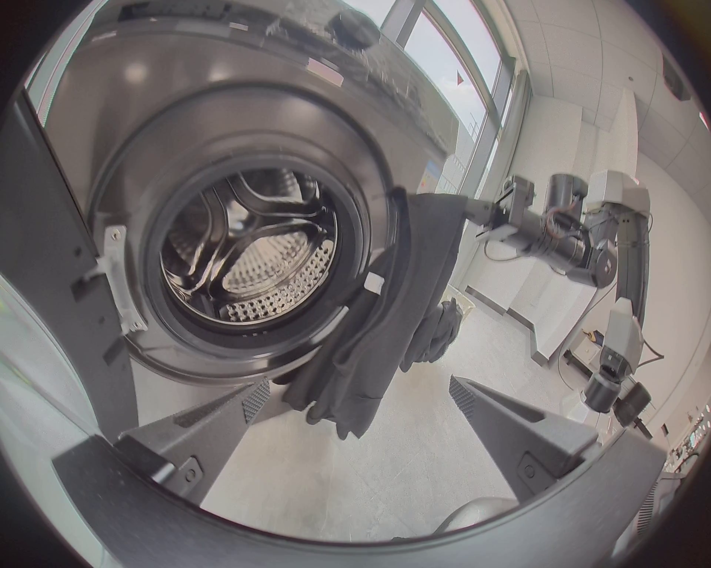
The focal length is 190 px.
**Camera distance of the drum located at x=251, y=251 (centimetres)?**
49.5 centimetres.

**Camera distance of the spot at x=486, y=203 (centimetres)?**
18.1 centimetres.

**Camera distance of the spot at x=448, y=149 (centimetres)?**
31.1 centimetres.

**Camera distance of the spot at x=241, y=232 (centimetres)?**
43.6 centimetres.

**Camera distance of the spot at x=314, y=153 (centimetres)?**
19.8 centimetres.

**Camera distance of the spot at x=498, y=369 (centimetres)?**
100.6 centimetres.

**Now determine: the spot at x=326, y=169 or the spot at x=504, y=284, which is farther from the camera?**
The spot at x=504, y=284.

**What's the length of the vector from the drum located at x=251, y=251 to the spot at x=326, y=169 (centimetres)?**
38.0 centimetres.

